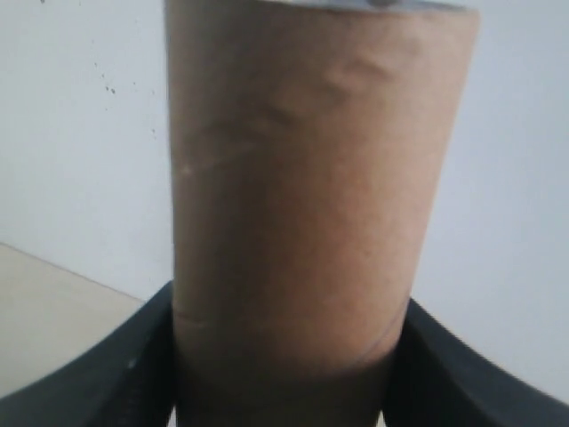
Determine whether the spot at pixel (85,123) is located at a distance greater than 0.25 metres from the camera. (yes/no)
yes
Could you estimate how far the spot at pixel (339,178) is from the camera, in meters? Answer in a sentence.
The estimated depth of the spot at pixel (339,178) from the camera is 0.064 metres.
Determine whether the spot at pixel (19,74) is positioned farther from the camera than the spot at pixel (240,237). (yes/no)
yes
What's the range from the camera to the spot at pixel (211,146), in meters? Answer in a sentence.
The depth at the spot at pixel (211,146) is 0.065 metres.
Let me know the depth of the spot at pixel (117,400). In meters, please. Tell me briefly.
The spot at pixel (117,400) sits 0.067 metres from the camera.
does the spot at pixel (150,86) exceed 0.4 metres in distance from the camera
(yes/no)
yes
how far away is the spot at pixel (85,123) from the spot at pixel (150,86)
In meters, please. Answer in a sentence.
In the real scene, the spot at pixel (150,86) and the spot at pixel (85,123) are separated by 0.130 metres, point to point.
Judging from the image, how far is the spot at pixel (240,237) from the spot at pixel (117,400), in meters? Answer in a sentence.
A string stretched from the spot at pixel (240,237) to the spot at pixel (117,400) would measure 0.031 metres.
